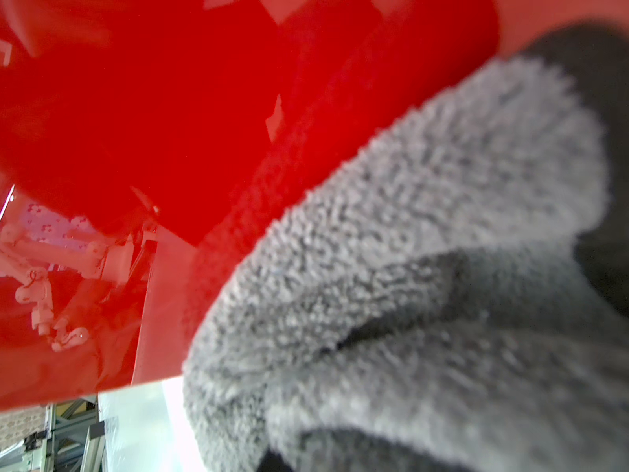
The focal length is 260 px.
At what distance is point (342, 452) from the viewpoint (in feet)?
0.17

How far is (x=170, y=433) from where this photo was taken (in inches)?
12.61

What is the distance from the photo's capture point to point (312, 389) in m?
0.06

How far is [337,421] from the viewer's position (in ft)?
0.18

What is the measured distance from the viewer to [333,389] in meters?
0.06
